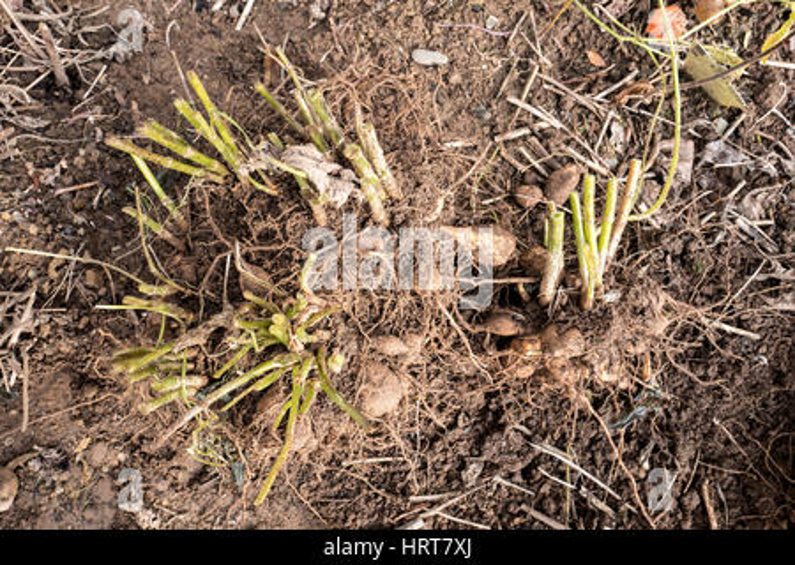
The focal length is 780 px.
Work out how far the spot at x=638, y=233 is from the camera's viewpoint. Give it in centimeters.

Roughly 65.1 centimeters from the viewpoint.

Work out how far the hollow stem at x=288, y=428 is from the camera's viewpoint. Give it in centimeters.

Roughly 55.4 centimeters from the viewpoint.

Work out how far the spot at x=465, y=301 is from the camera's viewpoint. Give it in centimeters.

Roughly 63.0 centimeters from the viewpoint.

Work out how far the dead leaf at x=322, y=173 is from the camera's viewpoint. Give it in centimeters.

Roughly 56.8 centimeters from the viewpoint.

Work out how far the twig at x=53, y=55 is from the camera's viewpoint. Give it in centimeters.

Roughly 66.9 centimeters from the viewpoint.

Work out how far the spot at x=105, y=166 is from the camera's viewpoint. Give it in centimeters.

Roughly 67.2 centimeters from the viewpoint.

